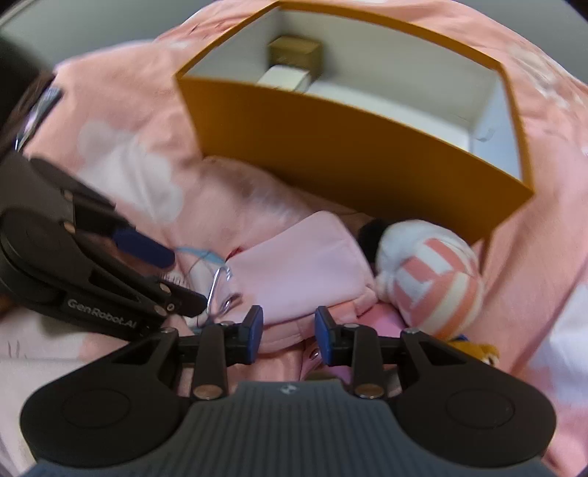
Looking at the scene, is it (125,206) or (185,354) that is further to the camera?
(125,206)

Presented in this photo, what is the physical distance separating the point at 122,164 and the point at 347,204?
0.753 feet

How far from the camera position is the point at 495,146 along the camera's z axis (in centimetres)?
21.9

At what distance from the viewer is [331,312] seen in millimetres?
160

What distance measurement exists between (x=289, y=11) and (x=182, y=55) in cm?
15.4

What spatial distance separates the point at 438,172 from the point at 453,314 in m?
0.10

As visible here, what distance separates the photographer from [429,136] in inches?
5.72

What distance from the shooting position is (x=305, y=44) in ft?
0.93

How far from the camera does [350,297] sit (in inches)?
6.39

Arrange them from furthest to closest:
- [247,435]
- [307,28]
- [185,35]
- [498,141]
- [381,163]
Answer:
1. [185,35]
2. [307,28]
3. [498,141]
4. [381,163]
5. [247,435]

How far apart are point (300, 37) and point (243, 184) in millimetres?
239

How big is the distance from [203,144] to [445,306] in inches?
9.89

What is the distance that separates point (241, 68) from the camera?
26.3cm

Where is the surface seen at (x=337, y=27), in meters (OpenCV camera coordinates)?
(0.061, -0.282, 0.265)

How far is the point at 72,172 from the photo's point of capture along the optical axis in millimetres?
192

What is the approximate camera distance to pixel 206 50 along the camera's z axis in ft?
0.65

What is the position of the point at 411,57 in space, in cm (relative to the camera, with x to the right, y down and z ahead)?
(15.4, -24.1, 26.1)

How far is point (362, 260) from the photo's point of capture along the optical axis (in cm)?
17.6

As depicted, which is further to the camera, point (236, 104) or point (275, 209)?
point (275, 209)

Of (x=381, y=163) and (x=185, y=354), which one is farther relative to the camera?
(x=381, y=163)

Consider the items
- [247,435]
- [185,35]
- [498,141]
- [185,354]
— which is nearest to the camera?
[247,435]

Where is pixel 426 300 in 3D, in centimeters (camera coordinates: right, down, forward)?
(7.3, 2.8, 13.3)

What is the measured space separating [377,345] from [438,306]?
68mm
